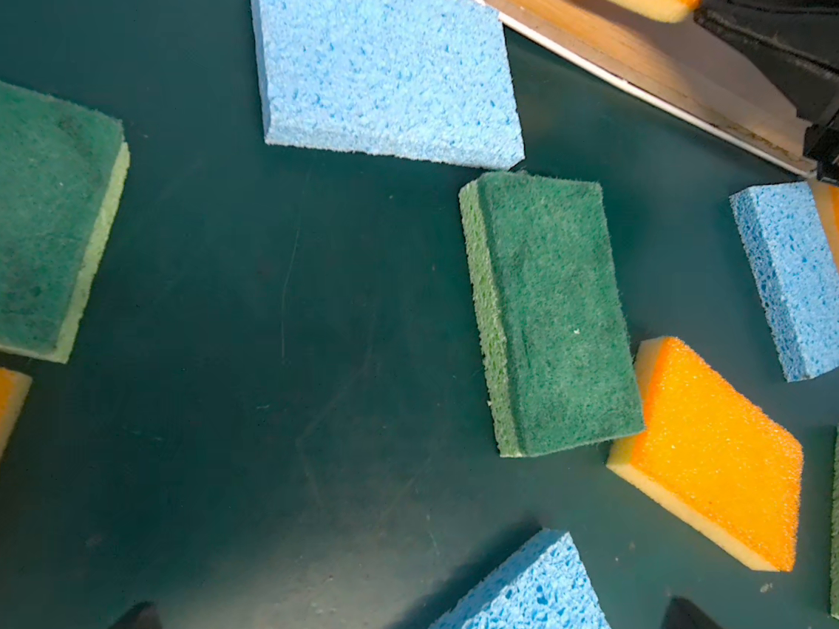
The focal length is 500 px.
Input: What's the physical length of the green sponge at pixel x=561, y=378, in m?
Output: 0.109 m
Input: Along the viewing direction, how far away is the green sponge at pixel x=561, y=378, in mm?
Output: 207 mm
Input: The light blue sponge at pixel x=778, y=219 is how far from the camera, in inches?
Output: 12.4 in
